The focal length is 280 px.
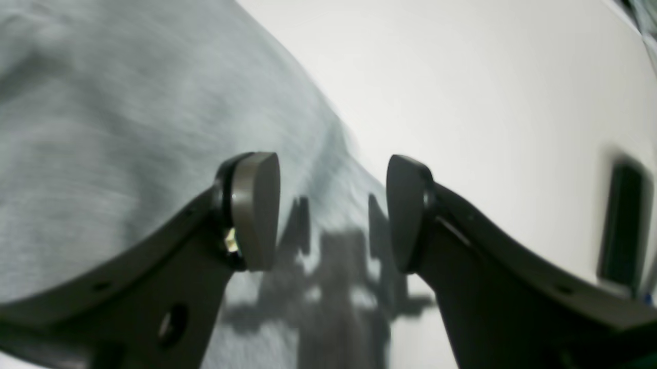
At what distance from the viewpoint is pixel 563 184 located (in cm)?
34.8

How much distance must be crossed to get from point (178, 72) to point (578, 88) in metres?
0.465

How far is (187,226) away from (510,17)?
16.18 inches

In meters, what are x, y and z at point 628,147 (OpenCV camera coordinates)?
(0.418, -0.053, 0.386)

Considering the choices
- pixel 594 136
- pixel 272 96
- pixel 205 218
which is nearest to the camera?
pixel 205 218

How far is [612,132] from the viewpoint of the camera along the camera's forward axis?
0.377m

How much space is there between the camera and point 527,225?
12.99 inches

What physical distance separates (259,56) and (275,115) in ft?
0.176

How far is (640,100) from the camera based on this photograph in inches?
15.61

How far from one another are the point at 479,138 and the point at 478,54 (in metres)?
0.094

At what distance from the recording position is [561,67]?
1.151 ft

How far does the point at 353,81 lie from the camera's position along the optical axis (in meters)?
0.272

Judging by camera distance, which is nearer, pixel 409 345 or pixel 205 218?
pixel 205 218

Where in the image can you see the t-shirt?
(102, 128)

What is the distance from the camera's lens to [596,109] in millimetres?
369

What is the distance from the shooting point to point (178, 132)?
0.214 meters

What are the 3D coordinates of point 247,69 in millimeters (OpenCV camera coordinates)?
(-69, -99, 239)
